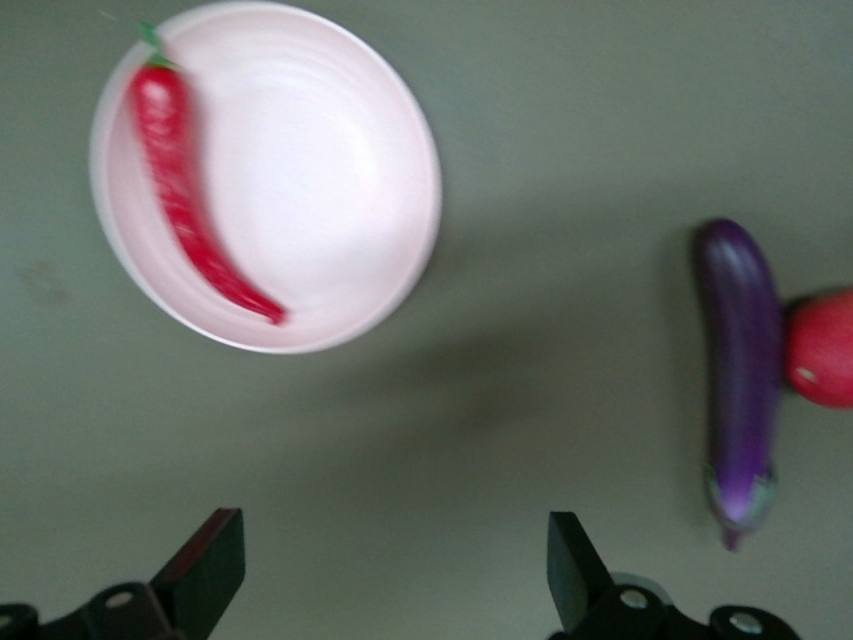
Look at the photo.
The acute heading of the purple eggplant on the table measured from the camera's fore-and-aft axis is 9°.
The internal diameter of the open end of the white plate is 7.4in.
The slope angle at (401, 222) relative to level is 26°.
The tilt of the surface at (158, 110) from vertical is 77°.
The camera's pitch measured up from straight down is 14°.
